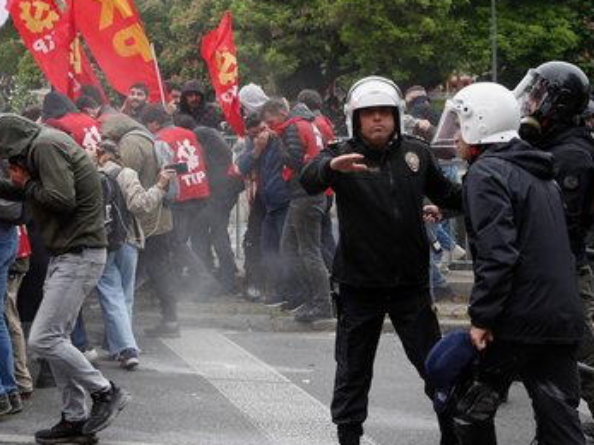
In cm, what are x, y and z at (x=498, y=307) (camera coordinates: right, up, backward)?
(76, -32, -486)

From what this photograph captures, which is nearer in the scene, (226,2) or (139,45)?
(139,45)

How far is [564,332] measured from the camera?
494 centimetres

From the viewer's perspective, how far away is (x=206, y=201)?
37.1 feet

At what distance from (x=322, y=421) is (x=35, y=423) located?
162 centimetres

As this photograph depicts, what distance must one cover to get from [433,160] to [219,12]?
4149 centimetres

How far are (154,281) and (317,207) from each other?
1477 millimetres

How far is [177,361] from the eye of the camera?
904 centimetres

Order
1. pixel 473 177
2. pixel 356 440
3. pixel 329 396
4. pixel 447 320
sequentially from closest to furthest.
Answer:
1. pixel 473 177
2. pixel 356 440
3. pixel 329 396
4. pixel 447 320

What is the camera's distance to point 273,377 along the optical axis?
8.52 m

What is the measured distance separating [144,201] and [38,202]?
213cm

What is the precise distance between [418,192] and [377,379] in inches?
112

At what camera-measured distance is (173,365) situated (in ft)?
29.2

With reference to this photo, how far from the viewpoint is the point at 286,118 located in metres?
10.7

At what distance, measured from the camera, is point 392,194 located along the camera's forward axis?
19.1ft

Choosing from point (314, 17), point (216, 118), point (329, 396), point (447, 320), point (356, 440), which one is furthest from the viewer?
point (314, 17)

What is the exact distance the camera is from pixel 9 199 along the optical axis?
6591 millimetres

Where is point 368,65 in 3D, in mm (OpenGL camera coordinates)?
(2494, 5438, -44183)

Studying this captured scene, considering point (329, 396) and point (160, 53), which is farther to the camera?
point (160, 53)

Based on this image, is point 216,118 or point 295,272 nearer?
point 295,272

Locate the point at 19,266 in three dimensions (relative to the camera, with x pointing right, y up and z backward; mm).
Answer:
(-1756, -277, -8012)

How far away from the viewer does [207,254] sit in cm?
1202

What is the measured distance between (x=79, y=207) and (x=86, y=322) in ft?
13.7
